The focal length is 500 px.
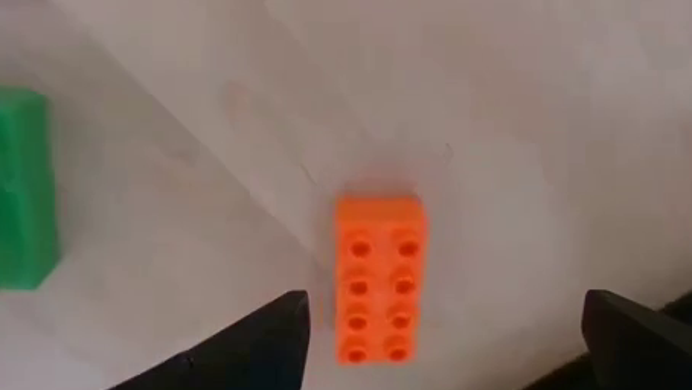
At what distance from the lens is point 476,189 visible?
18.6cm

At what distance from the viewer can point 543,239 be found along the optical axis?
19.7 centimetres

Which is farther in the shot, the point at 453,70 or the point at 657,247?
the point at 657,247

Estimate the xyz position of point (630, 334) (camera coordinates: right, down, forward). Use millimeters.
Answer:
(50, 25, 81)

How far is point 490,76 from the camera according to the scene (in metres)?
0.169

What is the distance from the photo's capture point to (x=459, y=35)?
0.163 metres

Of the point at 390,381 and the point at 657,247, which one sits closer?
the point at 657,247

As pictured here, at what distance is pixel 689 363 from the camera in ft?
0.216

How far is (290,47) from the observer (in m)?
0.164

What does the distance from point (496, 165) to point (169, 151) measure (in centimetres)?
11.7

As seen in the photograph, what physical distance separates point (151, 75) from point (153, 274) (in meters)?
0.077

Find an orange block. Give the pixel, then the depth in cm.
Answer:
(380, 279), 17.4 cm

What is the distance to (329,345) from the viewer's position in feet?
0.710

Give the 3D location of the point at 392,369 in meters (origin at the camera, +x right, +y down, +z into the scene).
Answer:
(0.022, 0.081, 0.224)

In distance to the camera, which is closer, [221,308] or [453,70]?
[453,70]

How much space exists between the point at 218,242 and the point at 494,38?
0.124m

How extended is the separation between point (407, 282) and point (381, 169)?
0.042 m

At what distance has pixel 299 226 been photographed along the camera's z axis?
0.191 meters
